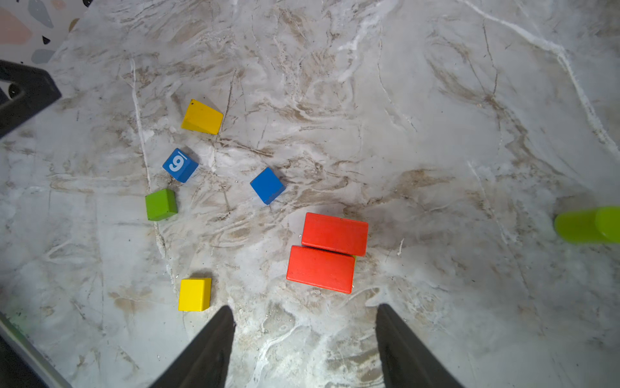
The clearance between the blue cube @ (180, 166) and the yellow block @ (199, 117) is 3.0 cm.
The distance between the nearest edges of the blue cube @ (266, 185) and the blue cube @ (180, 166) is 8.5 cm.
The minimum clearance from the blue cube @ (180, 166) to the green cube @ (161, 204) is 1.5 cm.
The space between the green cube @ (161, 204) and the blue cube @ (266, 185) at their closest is 10.4 cm.
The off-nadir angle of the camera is 14 deg.
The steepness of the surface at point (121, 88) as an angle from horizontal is 0 deg.
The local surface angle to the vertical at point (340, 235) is 88 deg.
